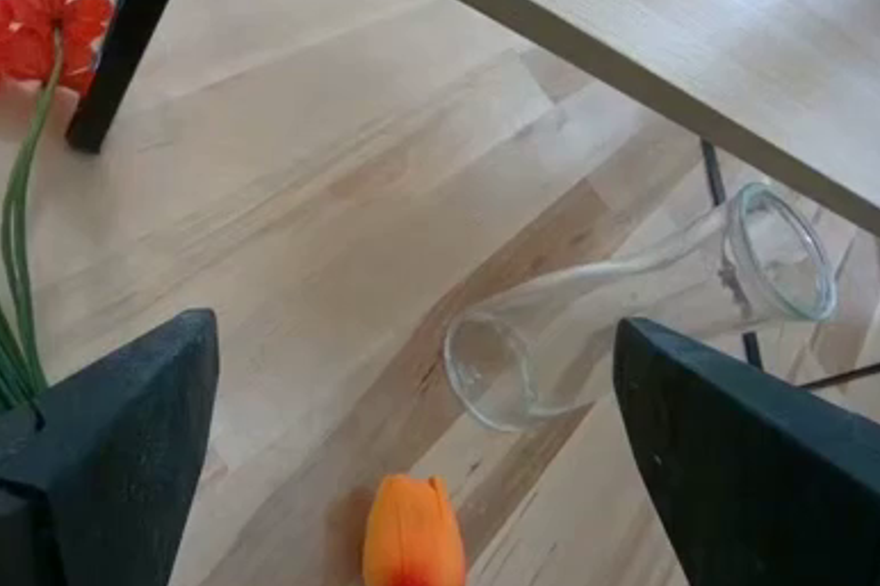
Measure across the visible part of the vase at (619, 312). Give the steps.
Actual size ≈ 15.3 cm
Endpoints: (448, 375), (816, 241)
Size in pixels = √((816 - 448)² + (375 - 241)²) = 392 px
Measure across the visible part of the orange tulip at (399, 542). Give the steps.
Actual size ≈ 3.3 cm
Endpoints: (365, 542), (461, 542)
Size in pixels = 461 - 365 = 96 px
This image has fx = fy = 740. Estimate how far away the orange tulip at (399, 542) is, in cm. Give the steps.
Distance = focal length × actual size / size in pixels = 740 × 3.3 / 96 = 25.4 cm
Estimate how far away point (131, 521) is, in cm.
7.6
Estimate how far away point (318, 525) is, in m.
0.267
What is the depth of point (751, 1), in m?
0.291
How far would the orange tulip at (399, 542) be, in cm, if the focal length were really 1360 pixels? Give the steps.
Distance = focal length × actual size / size in pixels = 1360 × 3.3 / 96 = 46.8 cm
